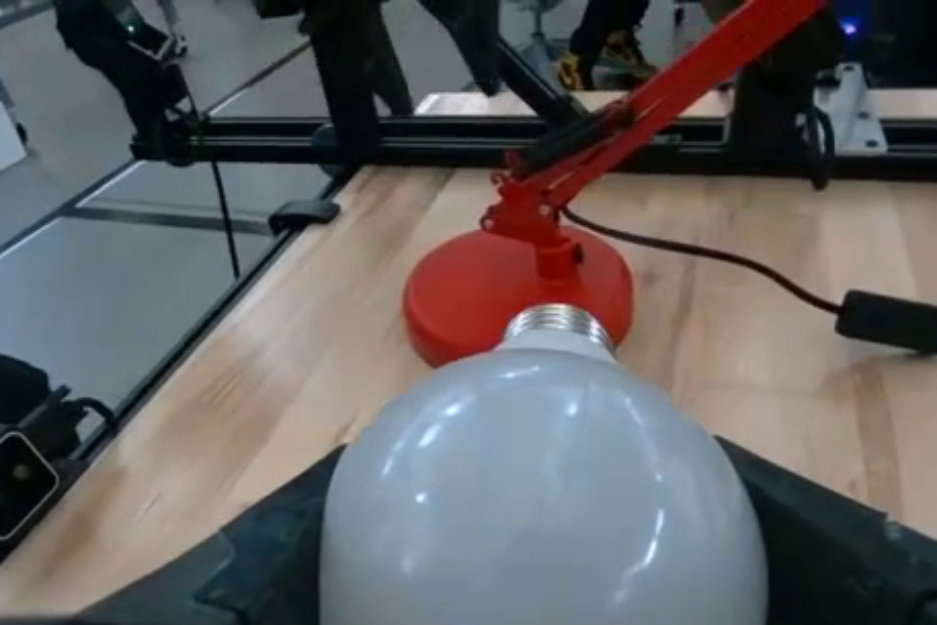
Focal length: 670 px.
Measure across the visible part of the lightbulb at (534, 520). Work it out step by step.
True span ≈ 5.2 cm
Endpoints: (324, 520), (755, 520)
Span in pixels = 755 - 324 = 431 px
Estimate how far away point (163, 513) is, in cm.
34.2
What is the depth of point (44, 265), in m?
2.09
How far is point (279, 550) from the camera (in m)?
0.07
